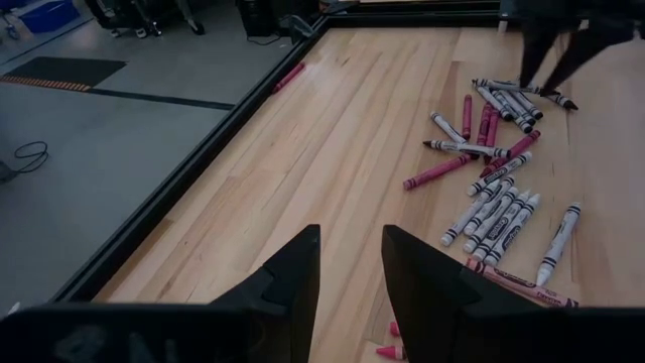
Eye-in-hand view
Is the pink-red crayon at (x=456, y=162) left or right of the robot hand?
Right.
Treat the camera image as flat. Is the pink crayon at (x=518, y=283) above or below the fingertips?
In the camera image, the pink crayon at (x=518, y=283) is below the fingertips.
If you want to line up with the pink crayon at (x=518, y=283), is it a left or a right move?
Going by the photo, right.
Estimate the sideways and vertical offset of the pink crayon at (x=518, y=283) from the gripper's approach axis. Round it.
Go 0.14 m right and 0.10 m down.
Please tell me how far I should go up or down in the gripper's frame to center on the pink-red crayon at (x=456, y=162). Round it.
Move 0.04 m down.
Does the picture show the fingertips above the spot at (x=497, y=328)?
Yes.
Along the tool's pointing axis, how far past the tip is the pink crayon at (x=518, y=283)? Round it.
0.11 m ahead.
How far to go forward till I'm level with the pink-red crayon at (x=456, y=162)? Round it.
0.23 m from the fingertips.
